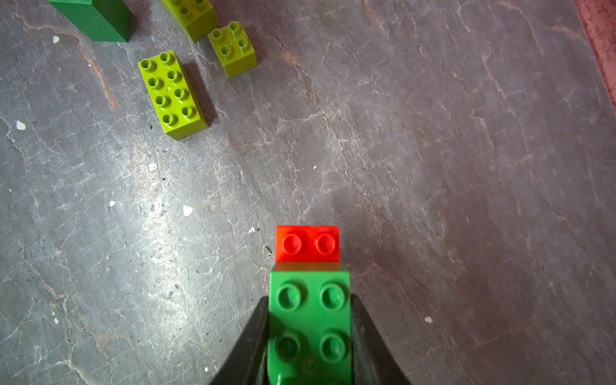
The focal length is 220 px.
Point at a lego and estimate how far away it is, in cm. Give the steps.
Position in the image: (170, 90)
Endpoints: (153, 103), (190, 86)
Span in the image = sqrt((190 - 153)^2 + (103 - 86)^2) = 41 px
Physical span ≈ 3.3 cm
Depth = focal length * physical span / span in the image = 220 * 3.3 / 41 = 17.7 cm
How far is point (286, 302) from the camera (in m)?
0.084
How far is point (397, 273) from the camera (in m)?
0.205
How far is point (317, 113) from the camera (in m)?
0.214
